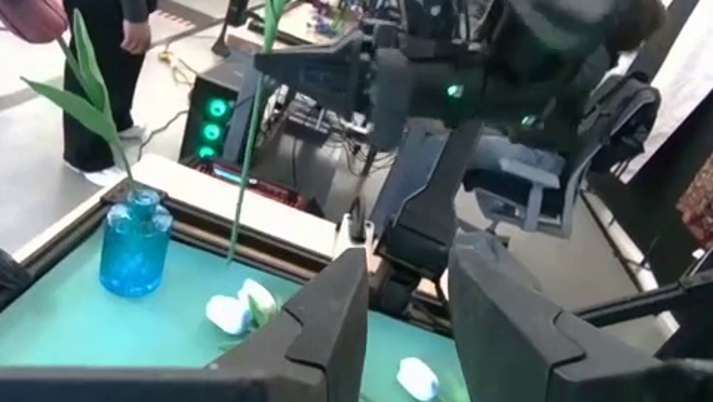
How would the gripper need to translate, in its own coordinates, for its tips to touch the dark red tulip @ (x=31, y=14)?
Options: right by 0.234 meters, up by 0.057 meters, forward by 0.237 meters | left by 0.234 meters, down by 0.057 meters, forward by 0.237 meters | right by 0.234 meters, down by 0.057 meters, forward by 0.237 meters | left by 0.234 meters, up by 0.057 meters, forward by 0.237 meters
-> left by 0.234 meters, up by 0.057 meters, forward by 0.237 meters
Suppose you drive the end effector forward by 0.1 meters. Would you still come up short of the long green leaf @ (x=71, y=103)?
Options: No | Yes
-> Yes
can u tell if the long green leaf @ (x=71, y=103) is left or right of gripper
Options: left | right
-> left
